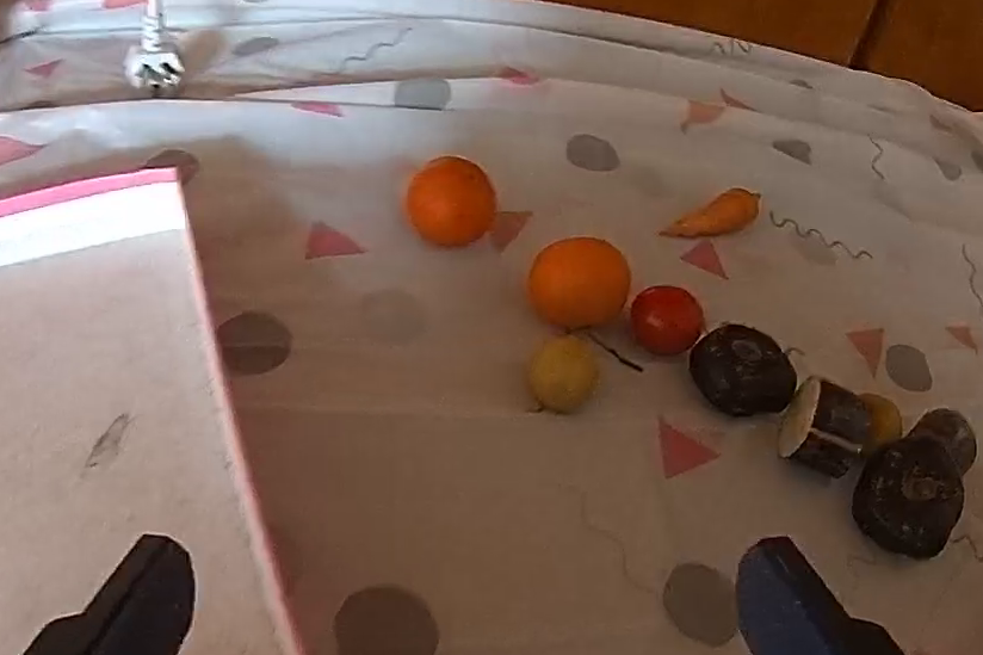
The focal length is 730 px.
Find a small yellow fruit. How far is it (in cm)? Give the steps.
Position in the image: (564, 372)
Edges: (563, 335), (563, 414)
Apparent size = 414 - 335 = 79 px
Real size ≈ 2.9 cm
Depth = focal length * real size / apparent size = 730 * 2.9 / 79 = 26.8 cm
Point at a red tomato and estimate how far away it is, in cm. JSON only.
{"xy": [666, 319], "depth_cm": 28.9}
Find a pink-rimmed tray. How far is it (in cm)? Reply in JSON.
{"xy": [54, 399], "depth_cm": 23.0}
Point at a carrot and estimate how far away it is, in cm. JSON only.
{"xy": [713, 214], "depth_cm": 35.8}
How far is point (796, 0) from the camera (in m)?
0.48
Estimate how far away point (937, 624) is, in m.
0.22
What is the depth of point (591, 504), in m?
0.24
